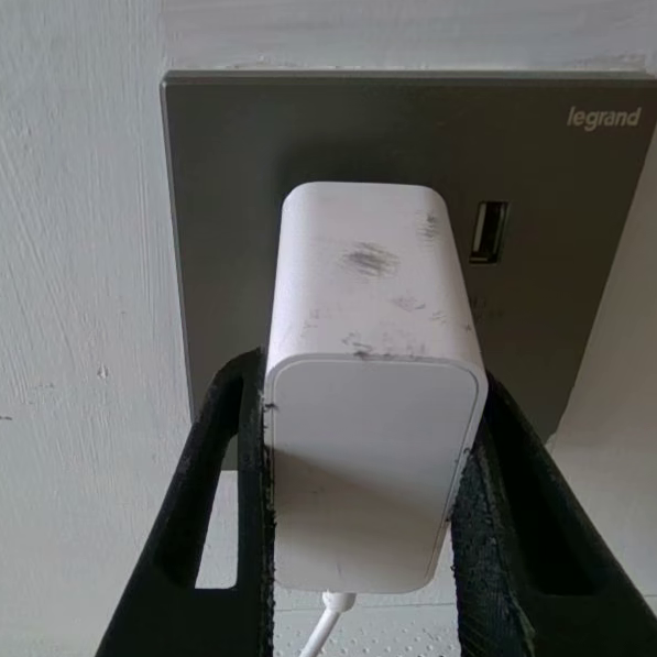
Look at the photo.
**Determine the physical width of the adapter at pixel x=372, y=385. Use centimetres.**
2.9

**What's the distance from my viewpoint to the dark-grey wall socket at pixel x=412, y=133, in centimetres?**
12.3

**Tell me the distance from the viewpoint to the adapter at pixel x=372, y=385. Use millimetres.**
94

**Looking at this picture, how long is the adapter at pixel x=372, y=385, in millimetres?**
70

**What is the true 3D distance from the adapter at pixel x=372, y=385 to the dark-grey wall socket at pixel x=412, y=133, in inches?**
2.1

